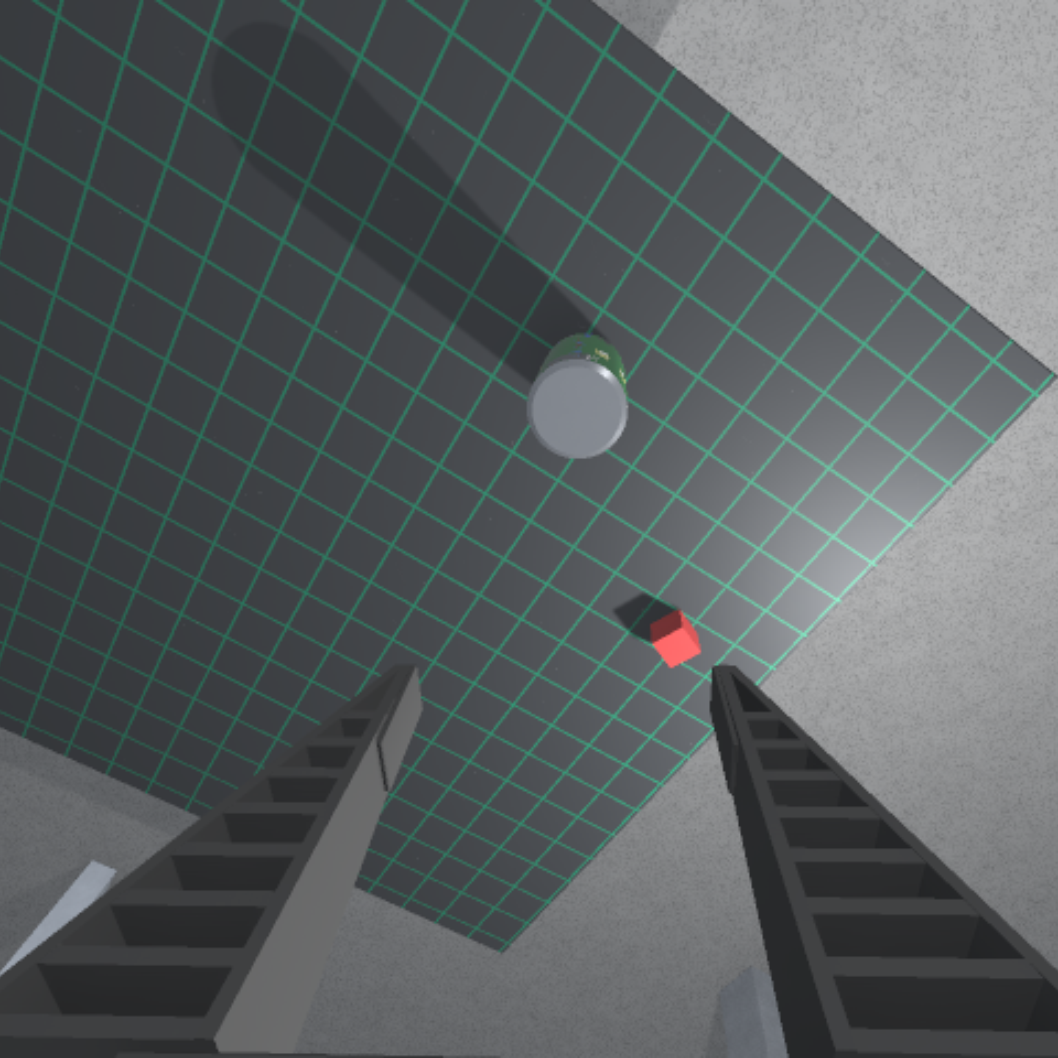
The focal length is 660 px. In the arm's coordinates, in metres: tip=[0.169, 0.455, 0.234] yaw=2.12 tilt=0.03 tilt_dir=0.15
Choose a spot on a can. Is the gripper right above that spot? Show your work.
Can: at (578, 397)
Spot straight below the gripper: (595, 397)
Error right in the picture: about -0.011 m
Error up in the picture: about 0.000 m
Picture right, in the arm's axes = (cos(yaw), sin(yaw)) = (cos(2.12), sin(2.12)) = (-0.522, 0.853)
Picture up, in the arm's axes = (-sin(yaw), cos(yaw)) = (-0.853, -0.522)
Move = error right * picture right + error up * picture up = -0.011 * (-0.522, 0.853) + 0.000 * (-0.853, -0.522) = (0.006, -0.009) m
New position = tip + move = (0.169, 0.455) + (0.006, -0.009) = (0.175, 0.446) m
Length of the move = sqrt(0.006^2 + (-0.009)^2) = 0.011 m
Lined up (within 0.02 m)? 0.011 < 0.02, so yes
